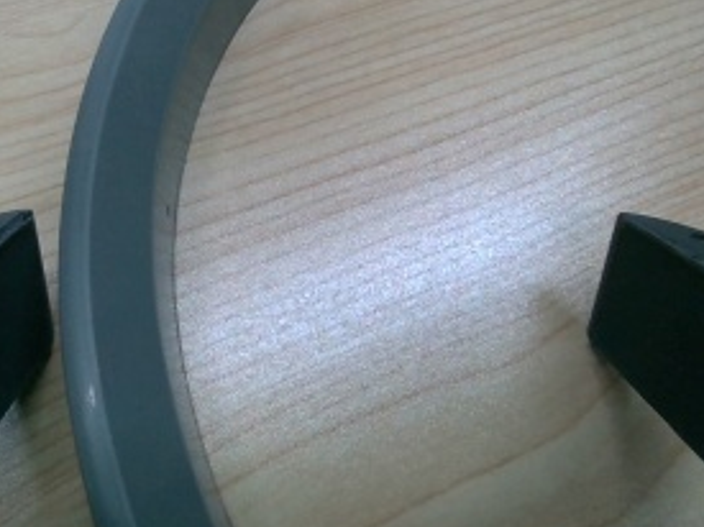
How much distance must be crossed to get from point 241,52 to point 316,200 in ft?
0.126

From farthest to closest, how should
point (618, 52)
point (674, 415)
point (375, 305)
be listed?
point (618, 52)
point (375, 305)
point (674, 415)

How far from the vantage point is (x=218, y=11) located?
0.105 metres

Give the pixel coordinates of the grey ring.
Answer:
[119,328]

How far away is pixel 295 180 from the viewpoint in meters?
0.106

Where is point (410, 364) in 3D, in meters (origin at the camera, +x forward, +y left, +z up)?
(0.097, -0.010, -0.017)

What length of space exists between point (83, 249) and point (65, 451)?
3.5 centimetres

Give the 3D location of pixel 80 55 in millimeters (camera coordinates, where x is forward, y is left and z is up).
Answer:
(110, 57, 44)

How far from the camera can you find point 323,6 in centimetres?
12.3

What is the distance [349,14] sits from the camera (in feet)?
0.402

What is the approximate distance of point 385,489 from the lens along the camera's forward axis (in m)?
0.089

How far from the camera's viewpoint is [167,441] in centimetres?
7.0

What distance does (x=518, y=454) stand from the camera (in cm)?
9.4

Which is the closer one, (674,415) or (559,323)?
(674,415)

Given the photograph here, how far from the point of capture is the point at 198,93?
0.106m

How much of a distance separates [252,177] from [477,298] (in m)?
0.047

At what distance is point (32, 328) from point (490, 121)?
93 millimetres

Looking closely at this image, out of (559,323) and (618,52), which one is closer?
(559,323)
